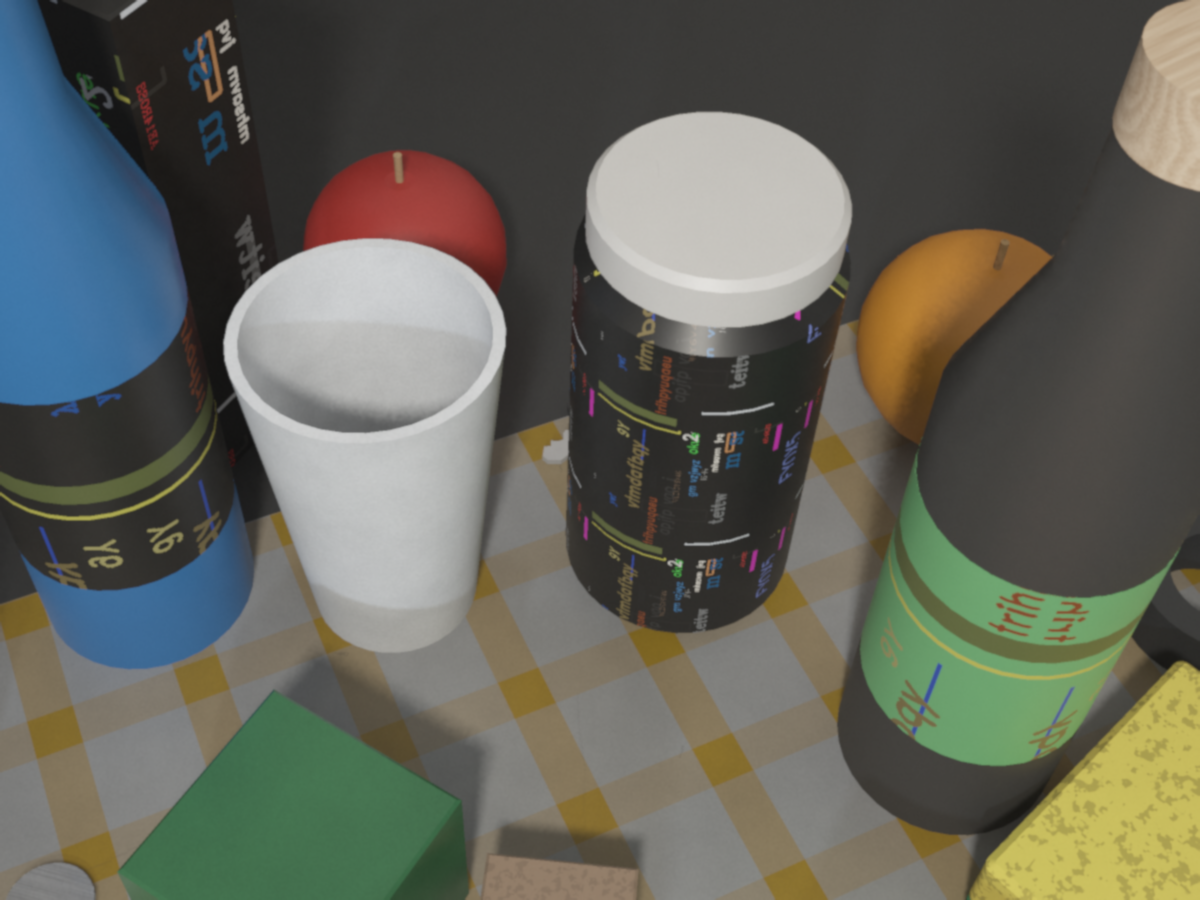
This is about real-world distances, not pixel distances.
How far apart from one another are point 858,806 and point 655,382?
0.451ft

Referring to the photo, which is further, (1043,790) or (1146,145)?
(1043,790)

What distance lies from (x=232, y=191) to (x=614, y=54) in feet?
0.80

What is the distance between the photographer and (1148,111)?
255mm

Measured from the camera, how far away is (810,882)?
0.41 meters

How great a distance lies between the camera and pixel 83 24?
0.36m

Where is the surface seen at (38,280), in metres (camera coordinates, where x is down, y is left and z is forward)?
(-0.036, 0.118, 0.326)

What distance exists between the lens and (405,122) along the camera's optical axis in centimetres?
59.3

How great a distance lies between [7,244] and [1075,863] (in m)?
0.29

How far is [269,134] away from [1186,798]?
39.4 cm

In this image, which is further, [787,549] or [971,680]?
[787,549]

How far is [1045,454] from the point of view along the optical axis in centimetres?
30.3

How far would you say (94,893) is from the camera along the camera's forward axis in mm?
395

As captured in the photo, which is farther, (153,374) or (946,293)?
(946,293)

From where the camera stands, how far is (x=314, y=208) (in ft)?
1.61

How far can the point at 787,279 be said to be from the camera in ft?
1.13

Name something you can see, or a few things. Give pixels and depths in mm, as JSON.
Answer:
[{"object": "bottle", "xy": [1045, 484], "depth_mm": 305}]

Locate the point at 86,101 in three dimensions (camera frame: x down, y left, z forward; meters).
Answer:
(-0.085, 0.126, 0.379)
